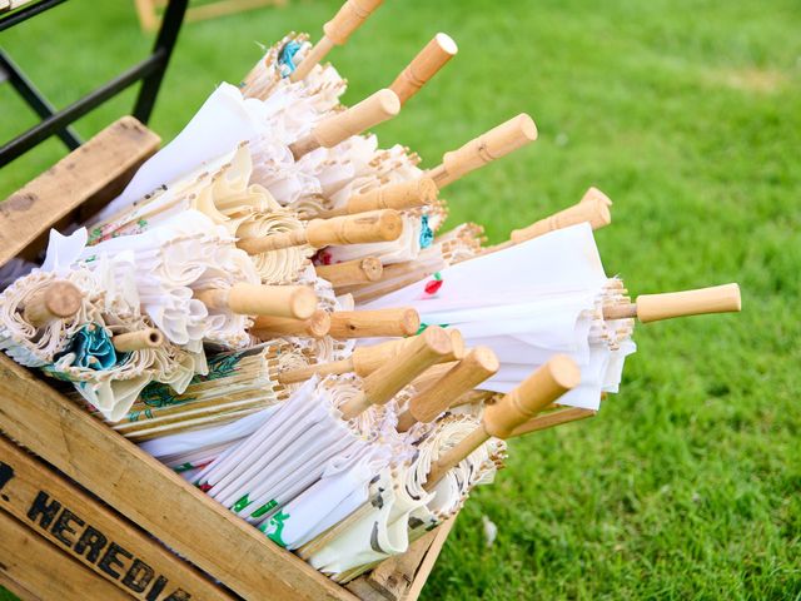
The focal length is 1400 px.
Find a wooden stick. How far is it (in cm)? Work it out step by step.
Position in the image: (368, 359)
Edge pixels: (278, 377), (463, 341)
Apparent span = √((463 − 278)² + (377 − 341)²) = 188 px
Real span ≈ 16.5 cm
Depth = focal length × real span / apparent span = 1400 × 16.5 / 188 = 122.9 cm
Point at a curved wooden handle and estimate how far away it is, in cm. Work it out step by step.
Position in the image: (262, 299)
Edge pixels: (195, 297), (317, 302)
Apparent span = √((317 − 195)² + (302 − 297)²) = 122 px
Real span ≈ 9.8 cm
Depth = focal length × real span / apparent span = 1400 × 9.8 / 122 = 112.5 cm
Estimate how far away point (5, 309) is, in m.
1.175
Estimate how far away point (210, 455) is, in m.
1.274
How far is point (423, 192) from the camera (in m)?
1.284
